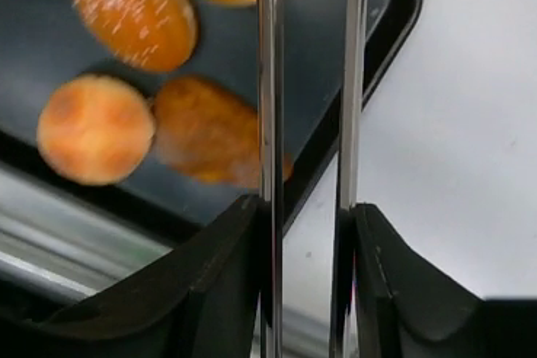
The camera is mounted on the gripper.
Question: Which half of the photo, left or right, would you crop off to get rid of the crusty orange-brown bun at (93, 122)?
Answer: left

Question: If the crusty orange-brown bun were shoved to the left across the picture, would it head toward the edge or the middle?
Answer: the edge

